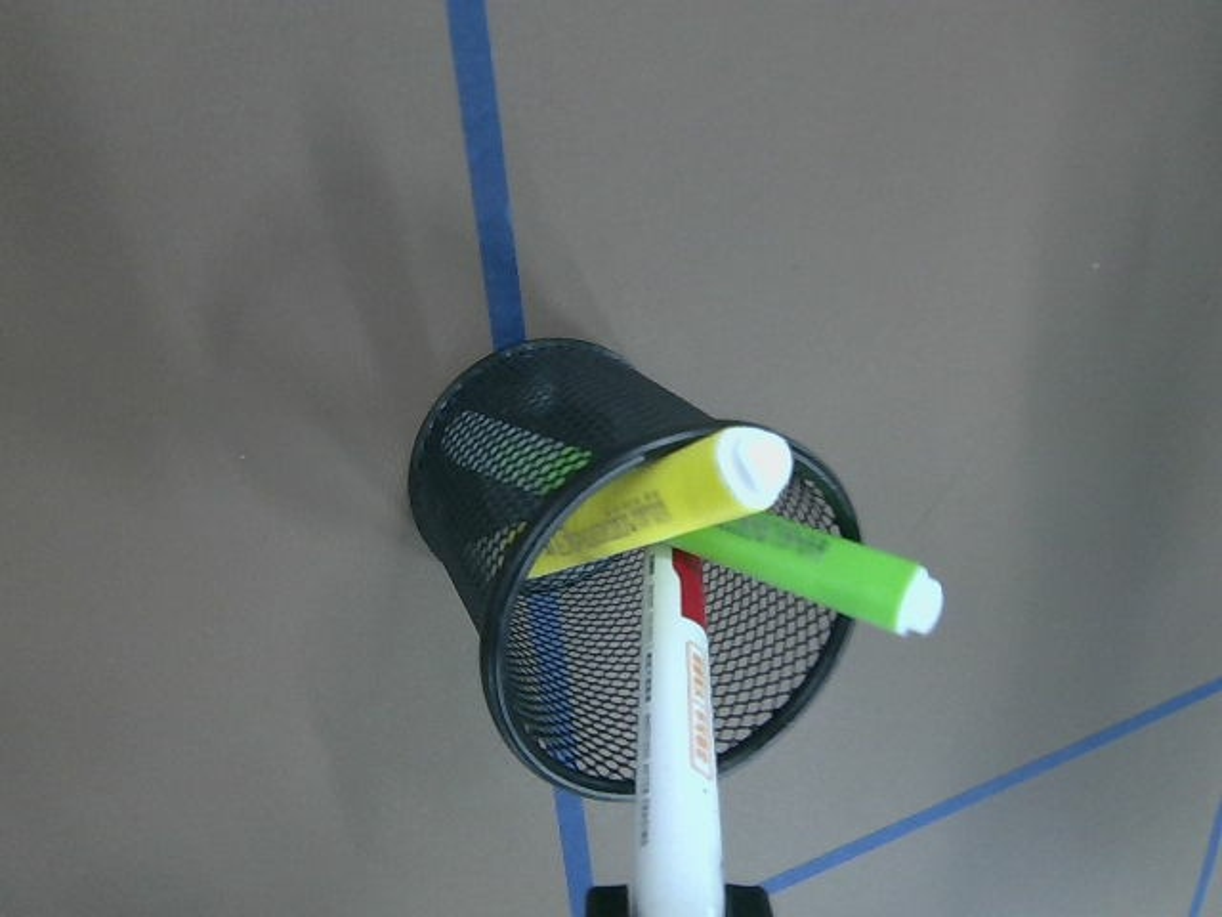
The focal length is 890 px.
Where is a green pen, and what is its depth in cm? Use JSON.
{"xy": [875, 587], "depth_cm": 17.2}
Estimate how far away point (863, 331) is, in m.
0.298
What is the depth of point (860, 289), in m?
0.291
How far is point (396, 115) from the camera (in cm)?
21.9
